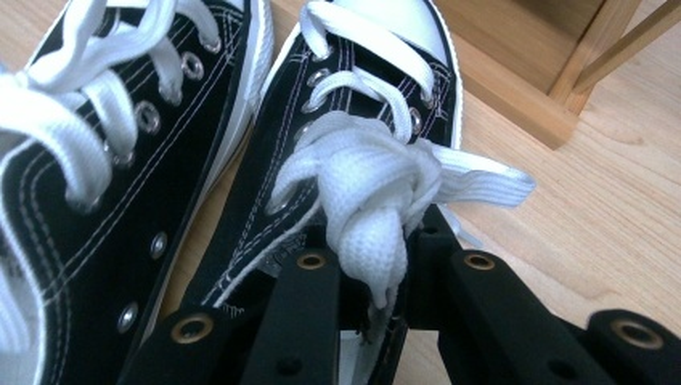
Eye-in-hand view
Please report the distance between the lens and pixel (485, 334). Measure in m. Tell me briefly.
Pixel (485, 334) sits 0.054 m from the camera.
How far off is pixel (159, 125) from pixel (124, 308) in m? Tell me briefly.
Straight-line distance, pixel (124, 308) to pixel (159, 125): 0.054 m.
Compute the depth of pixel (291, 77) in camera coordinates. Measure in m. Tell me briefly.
The image puts pixel (291, 77) at a depth of 0.116 m.
